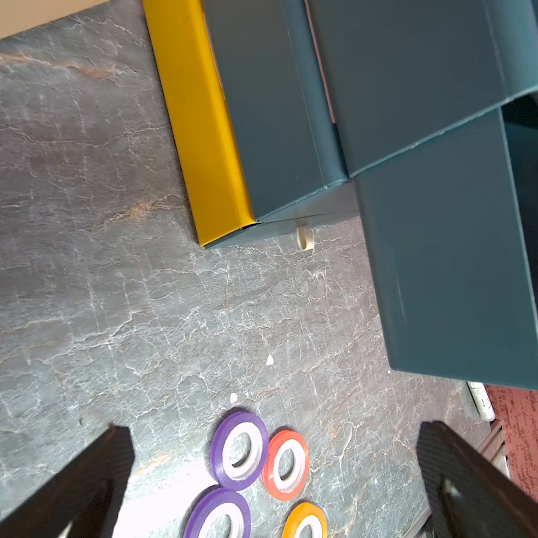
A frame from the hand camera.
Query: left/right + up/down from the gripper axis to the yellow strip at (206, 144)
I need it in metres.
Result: 0.049 m to the left; 0.064 m up
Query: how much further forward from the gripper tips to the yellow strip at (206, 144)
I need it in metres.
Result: 0.166 m
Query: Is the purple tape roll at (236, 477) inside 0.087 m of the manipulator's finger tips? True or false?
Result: false
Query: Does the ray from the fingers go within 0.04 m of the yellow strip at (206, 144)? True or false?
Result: false
